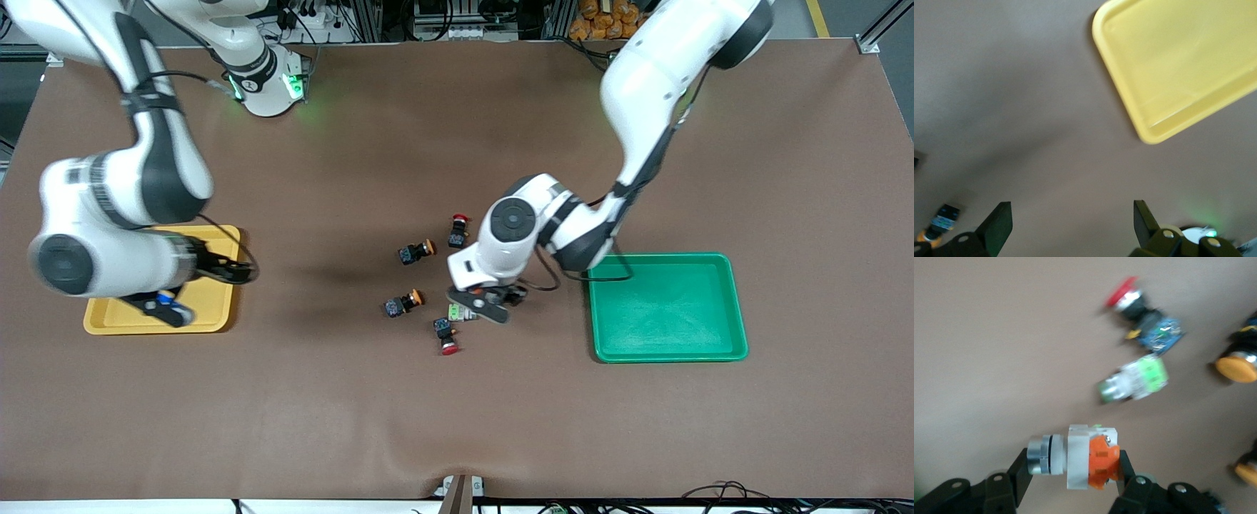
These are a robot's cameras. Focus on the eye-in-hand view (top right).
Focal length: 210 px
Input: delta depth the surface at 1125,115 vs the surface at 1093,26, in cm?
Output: The surface at 1125,115 is 9.9 cm farther back.
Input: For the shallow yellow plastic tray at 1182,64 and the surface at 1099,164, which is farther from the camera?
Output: The surface at 1099,164 is farther.
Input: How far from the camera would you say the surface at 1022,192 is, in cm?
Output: 42.7 cm from the camera.
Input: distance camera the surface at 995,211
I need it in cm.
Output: Roughly 13.2 cm.
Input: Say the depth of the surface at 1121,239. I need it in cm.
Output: 55.6 cm or so.
